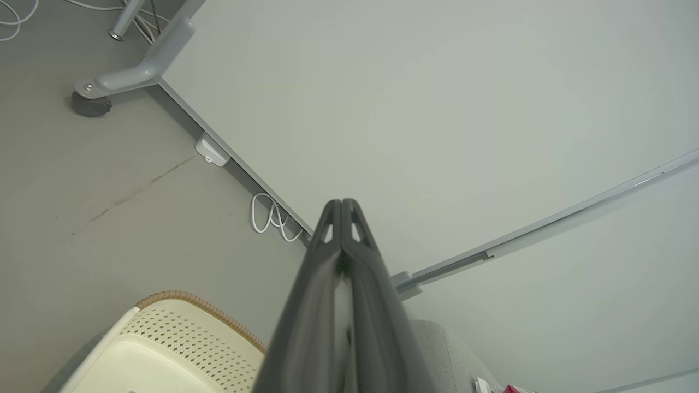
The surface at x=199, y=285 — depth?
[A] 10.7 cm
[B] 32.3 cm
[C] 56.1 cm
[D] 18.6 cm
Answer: [C] 56.1 cm
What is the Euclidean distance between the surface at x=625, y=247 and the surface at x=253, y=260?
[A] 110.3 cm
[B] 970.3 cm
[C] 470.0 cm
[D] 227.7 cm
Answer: [A] 110.3 cm
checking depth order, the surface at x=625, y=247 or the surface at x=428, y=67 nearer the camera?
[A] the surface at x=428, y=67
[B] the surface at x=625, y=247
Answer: [A] the surface at x=428, y=67
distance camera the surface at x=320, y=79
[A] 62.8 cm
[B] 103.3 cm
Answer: [A] 62.8 cm
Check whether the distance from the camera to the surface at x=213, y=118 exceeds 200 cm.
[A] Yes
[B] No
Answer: [B] No
